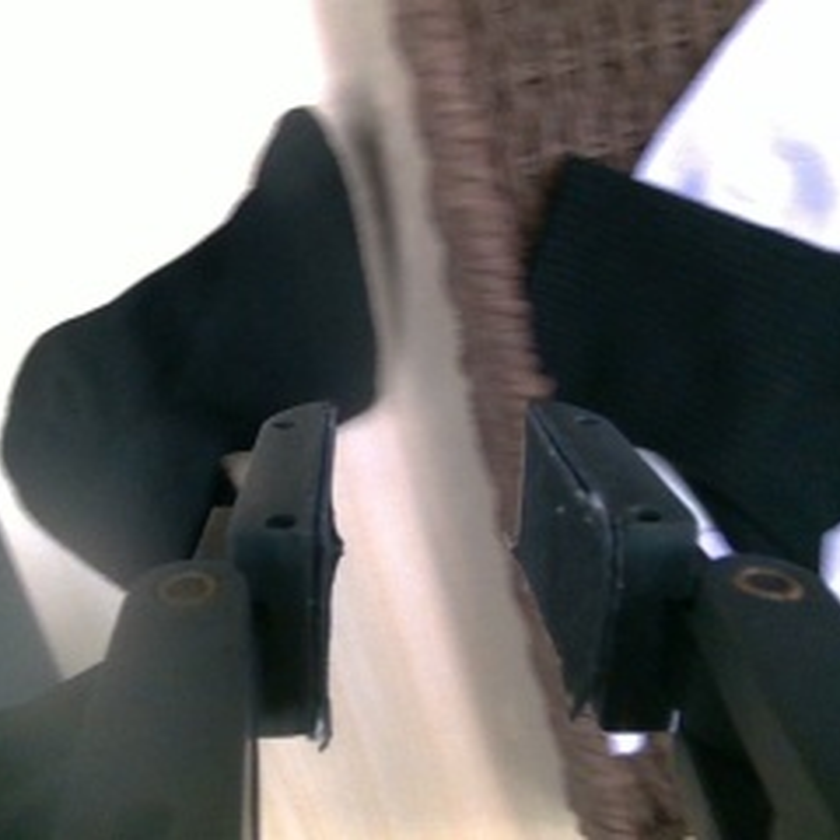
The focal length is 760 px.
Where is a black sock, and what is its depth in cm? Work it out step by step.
Position in the image: (201, 376)
Endpoints: (39, 522), (355, 235)
Span in the image = √((355 − 39)² + (522 − 235)²) = 427 px
Physical span ≈ 14.8 cm
Distance = focal length × physical span / span in the image = 760 × 14.8 / 427 = 26.3 cm
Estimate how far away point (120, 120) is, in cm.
25.0
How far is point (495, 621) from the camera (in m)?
0.28
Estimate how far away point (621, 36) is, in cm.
22.6
